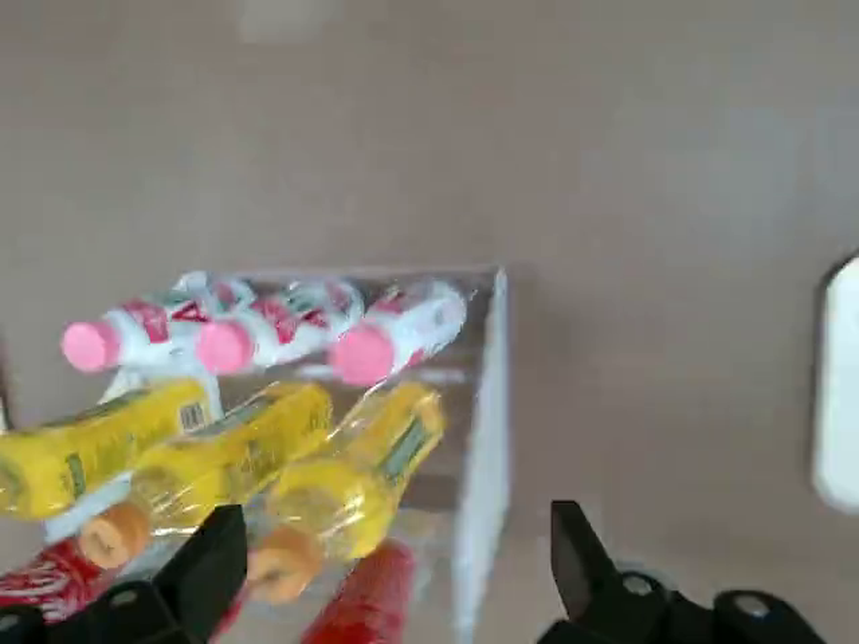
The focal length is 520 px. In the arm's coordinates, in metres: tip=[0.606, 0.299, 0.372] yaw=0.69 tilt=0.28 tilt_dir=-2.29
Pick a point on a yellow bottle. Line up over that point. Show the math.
Yellow bottle: pixel (332, 503)
Going straight down, the gripper lands at: (529, 321)
Gap right in the picture: about -0.073 m
Gap up in the picture: about -0.057 m
Picture right, in the arm's axes = (cos(yaw), sin(yaw)) = (cos(0.69), sin(0.69)) = (0.771, 0.637)
Picture up, in the arm's axes = (-sin(yaw), cos(yaw)) = (-0.637, 0.771)
Move = gap right * picture right + gap up * picture up = -0.073 * (0.771, 0.637) + (-0.057) * (-0.637, 0.771) = (-0.020, -0.090) m
New position = tip + move = (0.606, 0.299) + (-0.020, -0.090) = (0.586, 0.209) m
Length of the move = sqrt((-0.020)^2 + (-0.090)^2) = 0.092 m
Lined up before moving (within 0.02 m)? 0.092 >= 0.02, so no
